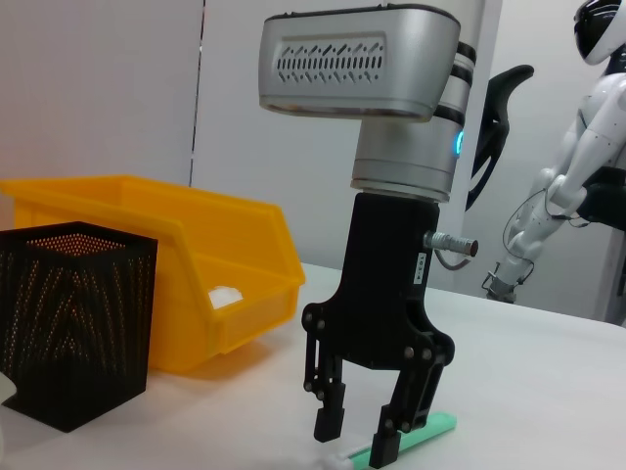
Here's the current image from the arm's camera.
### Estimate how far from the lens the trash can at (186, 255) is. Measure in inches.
16.0 inches

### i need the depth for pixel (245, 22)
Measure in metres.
0.816 metres

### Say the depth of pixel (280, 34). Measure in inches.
10.9 inches

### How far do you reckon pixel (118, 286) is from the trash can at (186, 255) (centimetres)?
5.3 centimetres

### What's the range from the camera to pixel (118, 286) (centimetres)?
37.0 centimetres

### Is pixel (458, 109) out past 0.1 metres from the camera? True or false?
true

